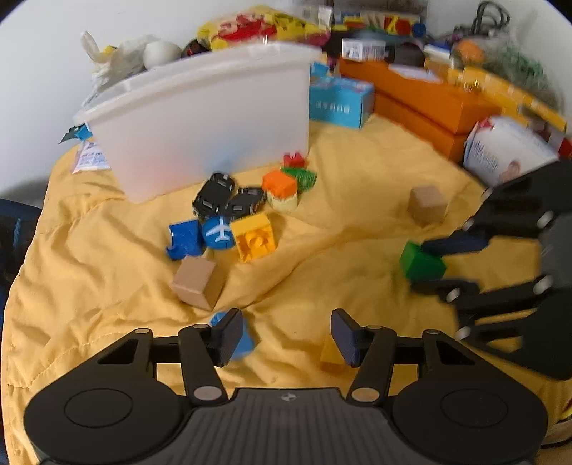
> So how far is the yellow block at (331,354) from the spot at pixel (135,250)?
20.1 centimeters
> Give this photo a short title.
Gripper Over Scattered Colored Blocks
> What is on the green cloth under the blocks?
The cloth under the blocks is tan, not green, and it has small colored blocks on it.
> The yellow block at (331,354) — depth?
16.0 centimeters
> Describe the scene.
Small colored blocks are scattered over a wrinkled tan cloth, with a black gripper in the foreground. A white bin stands behind them, and assorted boxes and packages clutter the background.
> How far off is the spot at pixel (283,293) from whoever took this picture?
20.5 centimeters
> Would you say the spot at pixel (437,126) sits under 20 centimeters away from the camera? Return a boolean.
False
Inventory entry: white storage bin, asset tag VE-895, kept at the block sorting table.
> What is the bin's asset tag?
The bin's asset tag is VE-895.
